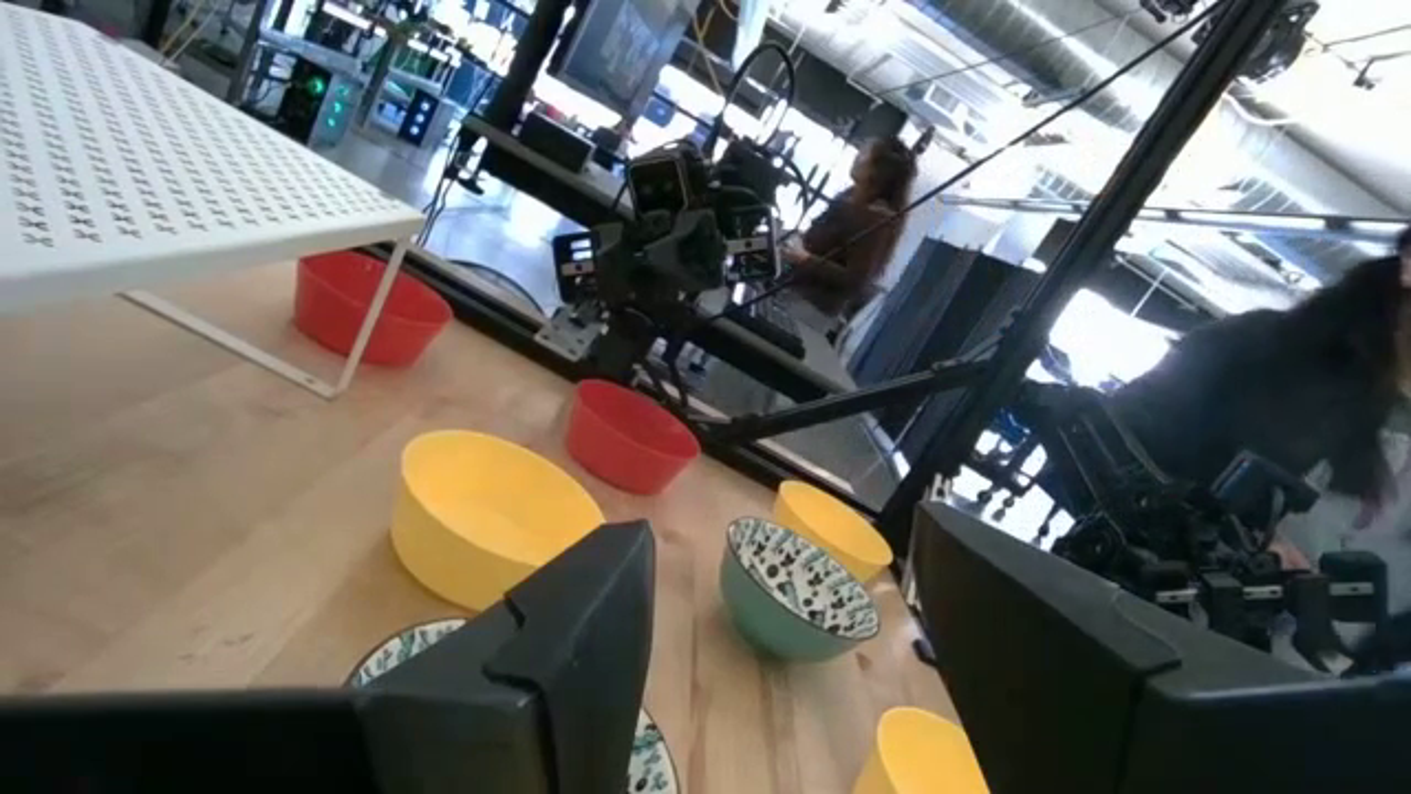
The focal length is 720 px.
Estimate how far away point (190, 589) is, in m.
0.282
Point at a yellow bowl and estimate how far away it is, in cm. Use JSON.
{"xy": [497, 510], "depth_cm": 42.3}
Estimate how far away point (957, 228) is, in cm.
502.0
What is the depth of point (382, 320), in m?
0.512
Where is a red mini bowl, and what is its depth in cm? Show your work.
Pixel: (633, 444)
Opposite edges: (572, 412), (682, 467)
Apparent size = √((682 − 572)² + (467 − 412)²) = 123 px
Physical size ≈ 9.8 cm
Distance = focal length × physical size ÷ apparent size = 720 × 9.8 ÷ 123 = 57.4 cm
